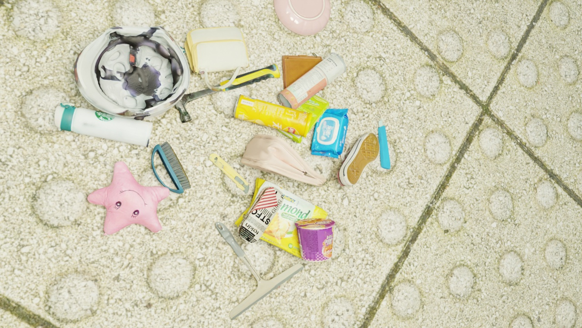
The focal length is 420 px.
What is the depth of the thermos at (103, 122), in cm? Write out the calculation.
Edges: (54, 114), (150, 135)
Real size across the line of sight ≈ 24.8 cm
Size in the image = √((150 − 54)² + (135 − 114)²) = 98 px
Distance = focal length × real size / size in the image = 420 × 24.8 / 98 = 106.3 cm
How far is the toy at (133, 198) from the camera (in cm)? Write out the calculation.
Edges: (87, 196), (168, 196)
Real size across the line of sight ≈ 20.4 cm
Size in the image = 168 − 87 = 81 px
Distance = focal length × real size / size in the image = 420 × 20.4 / 81 = 105.8 cm
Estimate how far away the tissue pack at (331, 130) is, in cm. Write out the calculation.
Edges: (334, 108), (325, 156)
Real size across the line of sight ≈ 14.5 cm
Size in the image = √((334 − 325)² + (156 − 108)²) = 49 px
Distance = focal length × real size / size in the image = 420 × 14.5 / 49 = 124.3 cm
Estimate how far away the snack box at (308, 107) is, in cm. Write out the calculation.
Edges: (320, 97), (287, 137)
Real size across the line of sight ≈ 15.4 cm
Size in the image = √((320 − 287)² + (137 − 97)²) = 52 px
Distance = focal length × real size / size in the image = 420 × 15.4 / 52 = 124.4 cm
